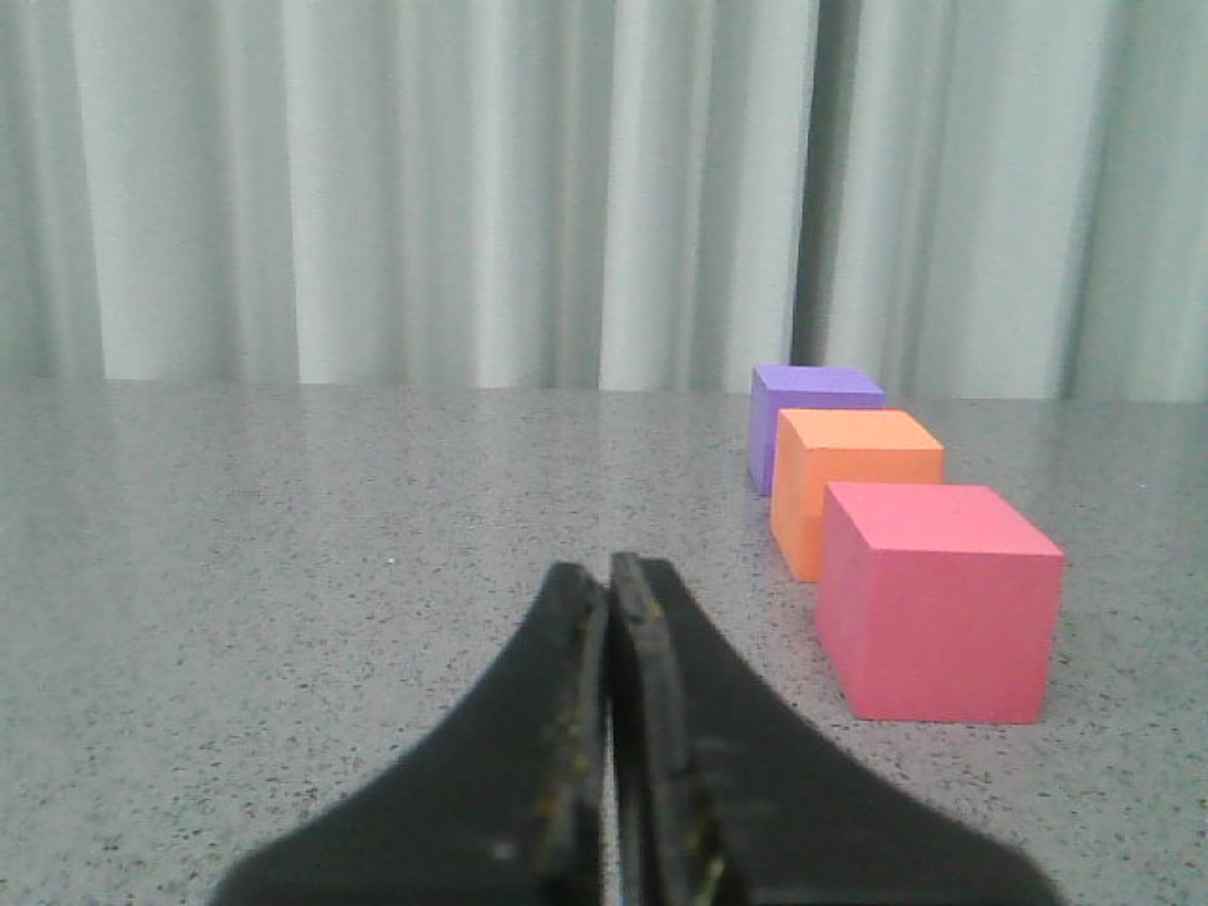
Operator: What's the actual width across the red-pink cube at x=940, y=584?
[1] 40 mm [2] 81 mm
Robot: 2
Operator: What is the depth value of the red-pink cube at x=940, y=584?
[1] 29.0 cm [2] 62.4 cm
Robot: 1
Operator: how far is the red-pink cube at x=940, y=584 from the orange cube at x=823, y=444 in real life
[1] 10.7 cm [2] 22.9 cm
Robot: 1
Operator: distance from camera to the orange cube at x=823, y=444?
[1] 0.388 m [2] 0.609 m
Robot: 1
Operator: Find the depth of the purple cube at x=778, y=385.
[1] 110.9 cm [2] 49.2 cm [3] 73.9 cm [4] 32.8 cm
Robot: 2
